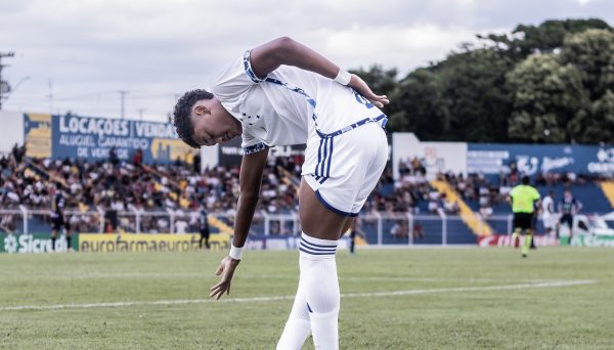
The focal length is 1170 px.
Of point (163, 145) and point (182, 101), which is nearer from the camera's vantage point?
point (182, 101)

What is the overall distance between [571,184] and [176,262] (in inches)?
1662

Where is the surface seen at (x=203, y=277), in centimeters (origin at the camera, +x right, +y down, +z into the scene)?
(-190, 188, 2139)

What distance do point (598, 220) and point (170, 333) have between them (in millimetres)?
51717

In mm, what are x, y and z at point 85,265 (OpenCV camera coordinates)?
(-5104, 2086, 26953)

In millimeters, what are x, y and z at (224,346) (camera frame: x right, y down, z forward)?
(-676, 1406, 9594)

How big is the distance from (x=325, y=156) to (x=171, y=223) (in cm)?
3841

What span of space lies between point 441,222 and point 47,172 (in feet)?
61.4

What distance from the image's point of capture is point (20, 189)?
44.8 m

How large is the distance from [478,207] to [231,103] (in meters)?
56.8

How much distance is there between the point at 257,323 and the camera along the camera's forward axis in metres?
11.7

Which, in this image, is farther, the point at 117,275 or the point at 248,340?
the point at 117,275

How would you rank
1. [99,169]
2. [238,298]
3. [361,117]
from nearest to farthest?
1. [361,117]
2. [238,298]
3. [99,169]

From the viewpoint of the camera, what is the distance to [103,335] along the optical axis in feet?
34.1

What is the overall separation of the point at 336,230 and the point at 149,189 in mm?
44627

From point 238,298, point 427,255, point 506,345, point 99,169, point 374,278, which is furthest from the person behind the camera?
point 99,169

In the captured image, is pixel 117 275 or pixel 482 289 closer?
pixel 482 289

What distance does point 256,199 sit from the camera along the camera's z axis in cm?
712

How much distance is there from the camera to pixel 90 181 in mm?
48031

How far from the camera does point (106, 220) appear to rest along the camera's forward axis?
42.2 meters

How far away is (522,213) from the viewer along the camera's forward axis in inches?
1380

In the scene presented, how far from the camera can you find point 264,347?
31.1ft

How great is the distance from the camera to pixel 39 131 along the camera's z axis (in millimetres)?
50812
